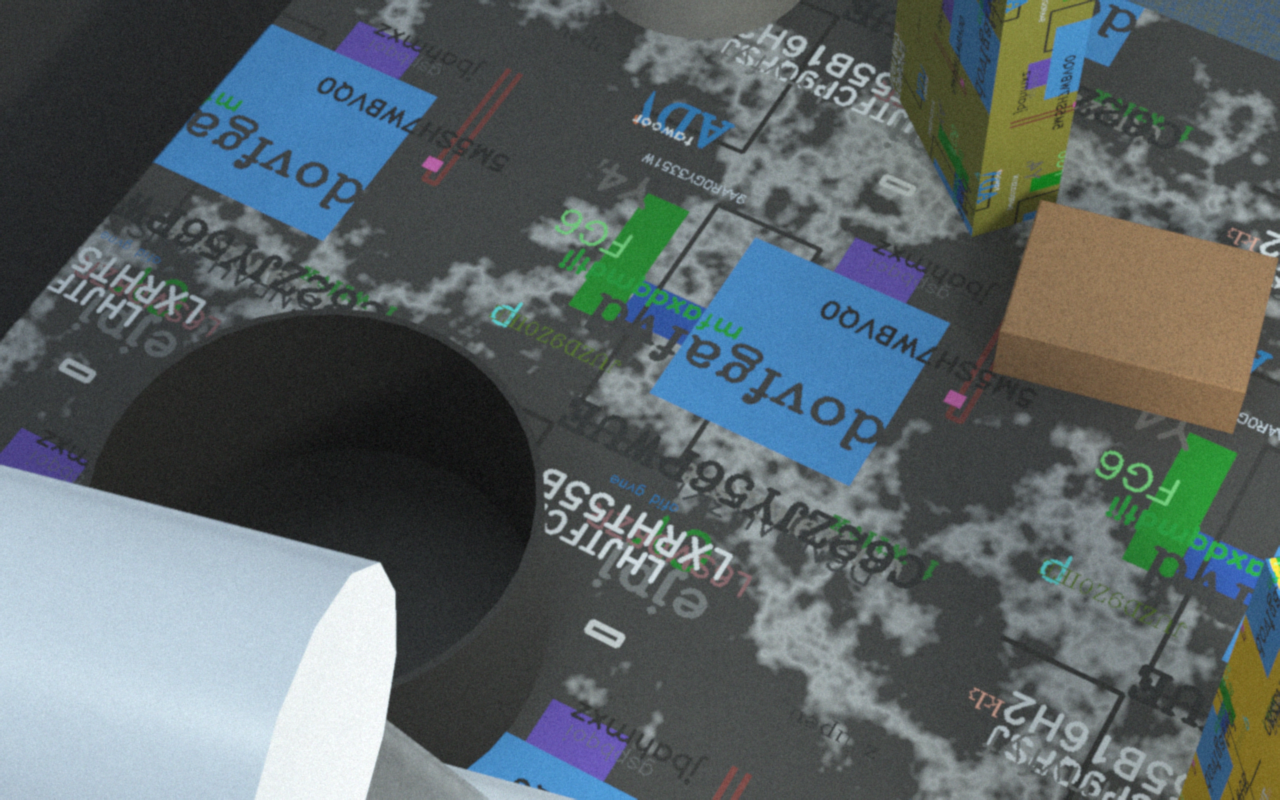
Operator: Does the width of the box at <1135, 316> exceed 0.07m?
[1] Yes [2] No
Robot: [1] Yes
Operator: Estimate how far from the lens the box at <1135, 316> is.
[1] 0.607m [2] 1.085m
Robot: [2] 1.085m
